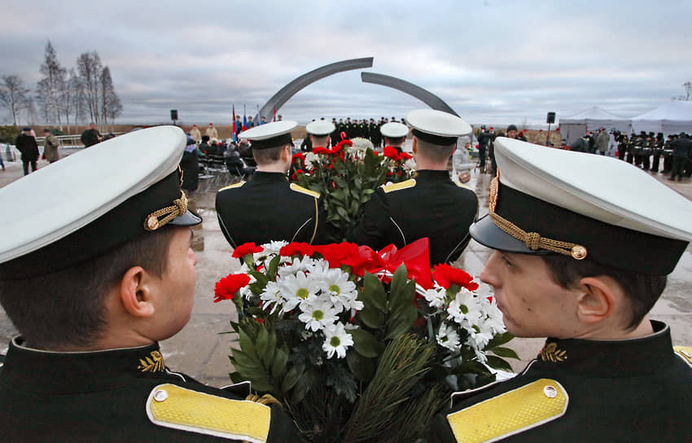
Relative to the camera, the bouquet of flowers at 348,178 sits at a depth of two hundred sixteen centimetres.
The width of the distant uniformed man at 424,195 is fifty centimetres.
